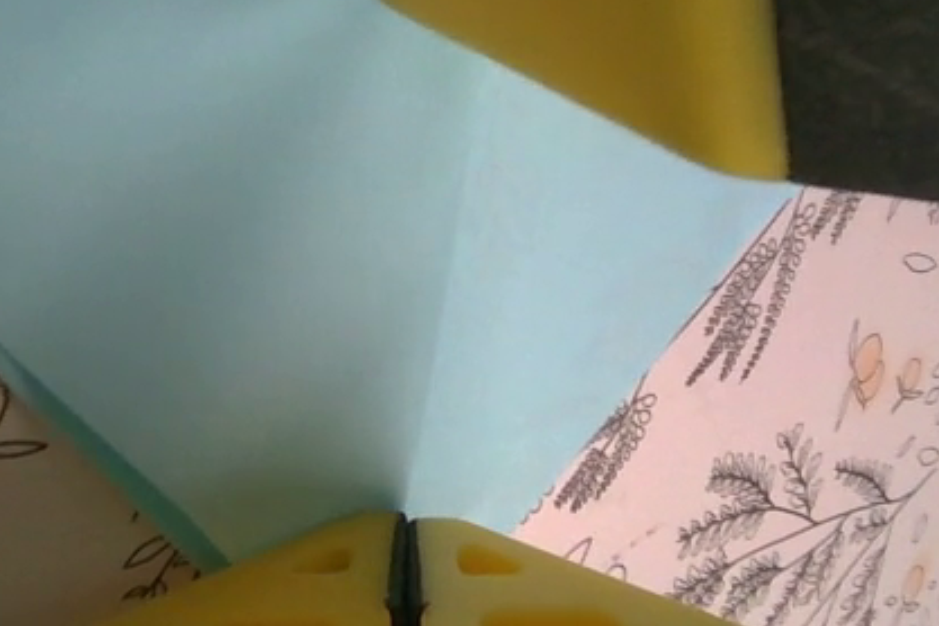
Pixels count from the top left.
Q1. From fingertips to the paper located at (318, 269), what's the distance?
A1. around 3.4 cm

